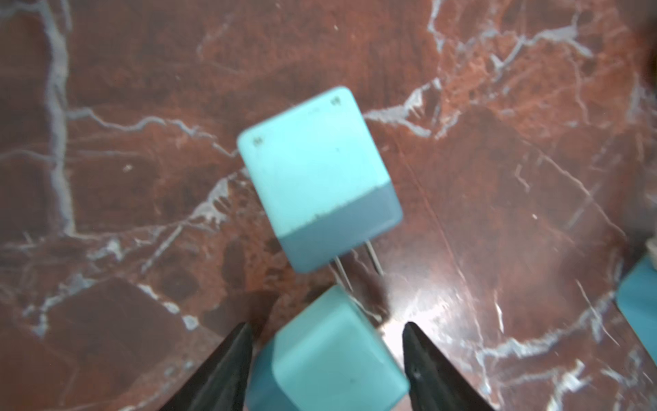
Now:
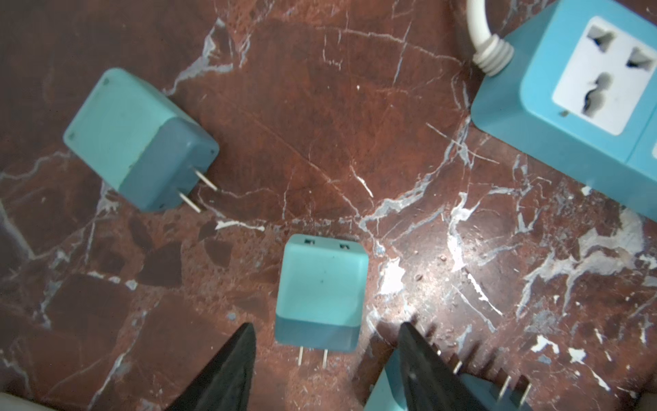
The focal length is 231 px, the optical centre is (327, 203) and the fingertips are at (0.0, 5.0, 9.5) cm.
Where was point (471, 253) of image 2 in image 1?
out of view
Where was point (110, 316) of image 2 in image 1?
[139, 351]
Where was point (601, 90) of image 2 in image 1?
out of view
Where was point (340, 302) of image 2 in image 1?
out of view
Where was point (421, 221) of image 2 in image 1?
[534, 375]
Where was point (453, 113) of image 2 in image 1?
[602, 281]
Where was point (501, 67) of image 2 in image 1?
out of view
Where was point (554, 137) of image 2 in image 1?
out of view
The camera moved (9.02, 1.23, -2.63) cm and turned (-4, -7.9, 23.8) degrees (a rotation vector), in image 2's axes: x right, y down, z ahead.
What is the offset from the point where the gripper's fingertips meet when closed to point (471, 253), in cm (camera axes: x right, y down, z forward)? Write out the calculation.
Same point in image 1: out of view, so can't triangulate
Depth by eye ≈ 13.3 cm
Right of the camera ≈ 8.3 cm
Down from the camera ≈ 2.7 cm
From the fingertips = (right, down, depth) − fingertips = (8.3, 2.7, 13.3) − (0.0, 5.0, 9.5) = (8.3, -2.3, 3.8) cm
Would closing now pinch that exact spot? no
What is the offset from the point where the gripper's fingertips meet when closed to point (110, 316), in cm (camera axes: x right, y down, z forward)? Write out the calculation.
Same point in image 1: (139, 351)
Lens distortion: small
With the camera's turn undone = (139, 351) rotated by (4, 7.9, -23.8) degrees = (254, 369)
Shift in x = 254 − 110 = 144 px
Pixels from centre = 254 − 327 = -73 px
Depth = (focal length × move right − pixels from centre × move ahead) ÷ shift = (231 × 9.02 − (-73) × (-2.63)) ÷ 144 = (2083.62 − 191.99) ÷ 144 = 1891.63 ÷ 144 = 13.1 cm
Right of the camera ≈ -12.4 cm
Down from the camera ≈ 6.0 cm
From the fingertips = (right, down, depth) − fingertips = (-12.4, 6.0, 13.1) − (0.0, 5.0, 9.5) = (-12.4, 1.0, 3.6) cm
Would closing now pinch that exact spot? no
